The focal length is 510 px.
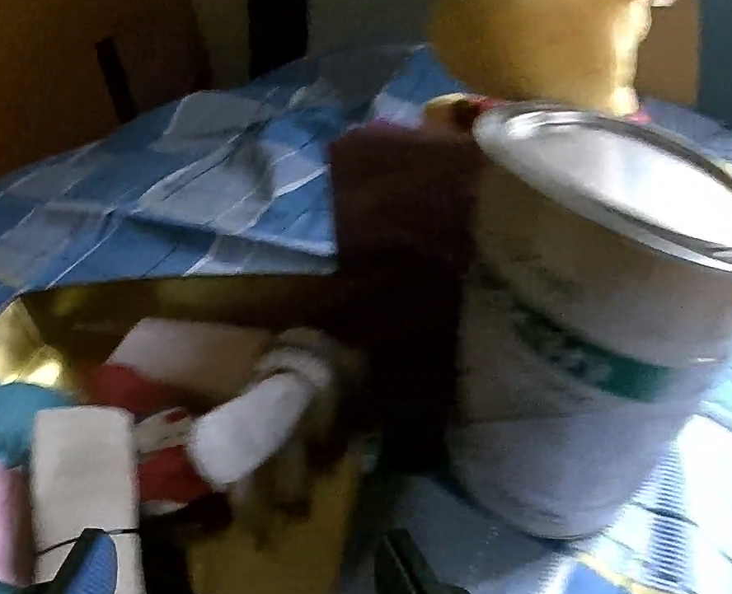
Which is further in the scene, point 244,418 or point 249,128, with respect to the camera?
point 249,128

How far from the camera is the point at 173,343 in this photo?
0.294 m

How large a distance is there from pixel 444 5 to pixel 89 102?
3.615ft

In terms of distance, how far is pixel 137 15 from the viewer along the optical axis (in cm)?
109.5

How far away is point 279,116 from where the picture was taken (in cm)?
65.5

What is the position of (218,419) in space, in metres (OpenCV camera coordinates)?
(-0.057, 0.047, 0.186)

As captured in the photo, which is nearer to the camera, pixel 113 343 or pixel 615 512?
pixel 615 512

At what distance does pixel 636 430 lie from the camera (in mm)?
165

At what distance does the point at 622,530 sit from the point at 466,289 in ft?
0.493

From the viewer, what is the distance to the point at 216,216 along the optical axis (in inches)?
18.60

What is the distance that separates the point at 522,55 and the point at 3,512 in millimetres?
317

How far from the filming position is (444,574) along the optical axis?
0.202 m

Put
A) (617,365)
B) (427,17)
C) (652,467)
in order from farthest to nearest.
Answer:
(427,17) > (652,467) > (617,365)

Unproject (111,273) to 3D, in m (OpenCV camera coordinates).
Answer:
(-0.226, -0.028, 0.417)

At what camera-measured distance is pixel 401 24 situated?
866 millimetres

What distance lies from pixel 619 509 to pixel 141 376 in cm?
27.0

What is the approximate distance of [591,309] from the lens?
0.484 ft
